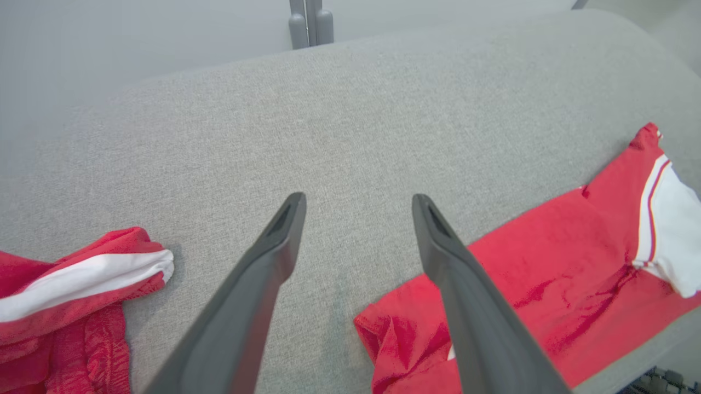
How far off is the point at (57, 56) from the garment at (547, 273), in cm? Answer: 88.1 cm
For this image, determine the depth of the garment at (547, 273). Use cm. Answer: 23.6 cm
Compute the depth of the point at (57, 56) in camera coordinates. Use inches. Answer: 19.7 in
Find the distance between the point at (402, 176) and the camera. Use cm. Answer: 27.8 cm
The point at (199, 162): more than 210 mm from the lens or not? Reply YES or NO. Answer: YES
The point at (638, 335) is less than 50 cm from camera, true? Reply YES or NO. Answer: YES
